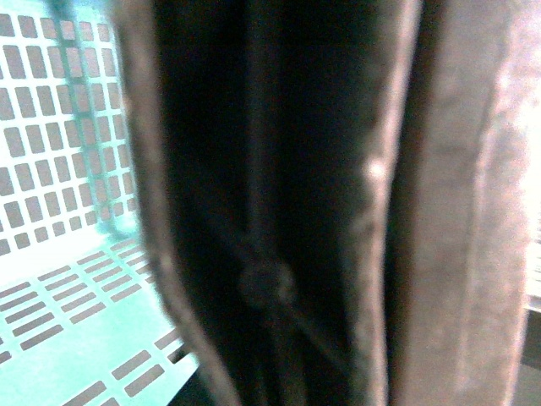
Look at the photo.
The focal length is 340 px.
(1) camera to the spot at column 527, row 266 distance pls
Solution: about 8.7 cm
